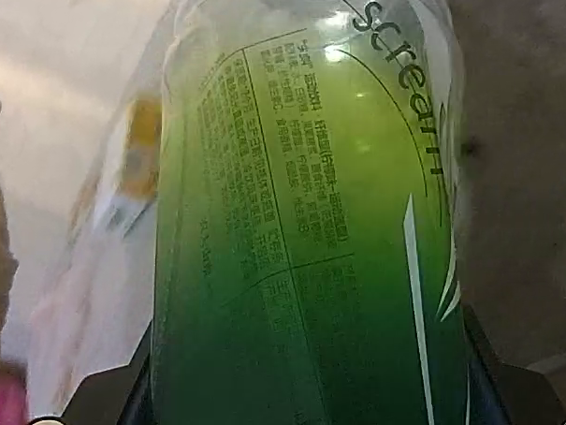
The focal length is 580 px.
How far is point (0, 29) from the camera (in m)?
1.140
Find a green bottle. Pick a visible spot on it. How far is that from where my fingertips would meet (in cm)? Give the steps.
Where the fingertips would meet: pixel (329, 341), depth ≈ 12.9 cm
Green bottle: pixel (313, 315), depth ≈ 8.3 cm
Ahead = object depth - fingertip depth = 8.3 - 12.9 = -4.6 cm
Right of the fingertips ≈ -0.3 cm
Down from the fingertips ≈ -1.7 cm
Distance = sqrt(ahead^2 + right^2 + down^2) = sqrt((-4.6)^2 + (-0.3)^2 + (-1.7)^2) = 4.9 cm
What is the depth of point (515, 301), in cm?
69.1
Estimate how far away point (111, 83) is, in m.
1.311
